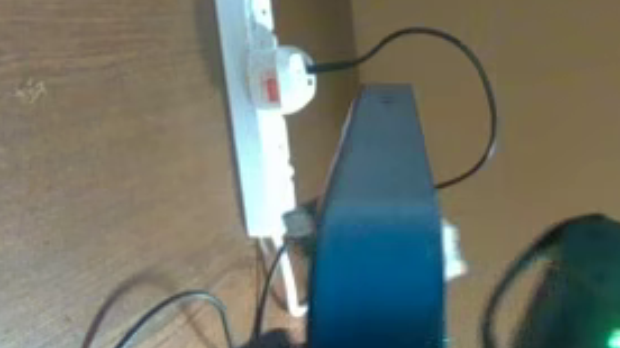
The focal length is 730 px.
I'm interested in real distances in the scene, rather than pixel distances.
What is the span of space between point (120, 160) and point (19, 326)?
12.3 centimetres

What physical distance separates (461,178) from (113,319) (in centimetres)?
61.3

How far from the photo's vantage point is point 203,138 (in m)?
0.546

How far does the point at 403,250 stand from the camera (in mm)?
61

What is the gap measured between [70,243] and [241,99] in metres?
0.224

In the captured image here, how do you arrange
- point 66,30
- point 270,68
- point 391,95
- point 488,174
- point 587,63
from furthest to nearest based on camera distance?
point 488,174
point 587,63
point 270,68
point 66,30
point 391,95

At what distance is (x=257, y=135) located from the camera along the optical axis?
58.8 cm

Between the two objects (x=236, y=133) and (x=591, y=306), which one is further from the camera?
(x=236, y=133)

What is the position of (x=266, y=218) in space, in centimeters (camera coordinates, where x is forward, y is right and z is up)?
(60.3, -3.4, -3.8)

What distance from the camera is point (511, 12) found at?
2.942 ft

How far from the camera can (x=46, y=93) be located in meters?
0.390

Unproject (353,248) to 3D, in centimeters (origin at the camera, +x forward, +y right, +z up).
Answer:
(6.1, 0.4, -0.6)

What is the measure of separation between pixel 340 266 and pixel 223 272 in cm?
51.0

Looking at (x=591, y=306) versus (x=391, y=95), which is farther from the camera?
(x=591, y=306)

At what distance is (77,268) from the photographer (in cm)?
39.9

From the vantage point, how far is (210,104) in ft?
1.845

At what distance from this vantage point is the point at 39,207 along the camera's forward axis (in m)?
0.376

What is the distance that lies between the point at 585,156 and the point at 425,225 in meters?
0.893

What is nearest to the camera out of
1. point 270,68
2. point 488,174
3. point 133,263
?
point 133,263

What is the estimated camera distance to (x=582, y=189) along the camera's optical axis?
2.951 feet

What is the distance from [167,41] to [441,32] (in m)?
0.507

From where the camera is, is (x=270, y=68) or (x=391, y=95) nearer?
(x=391, y=95)

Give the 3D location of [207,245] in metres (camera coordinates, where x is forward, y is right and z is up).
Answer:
(0.541, -0.073, -0.053)
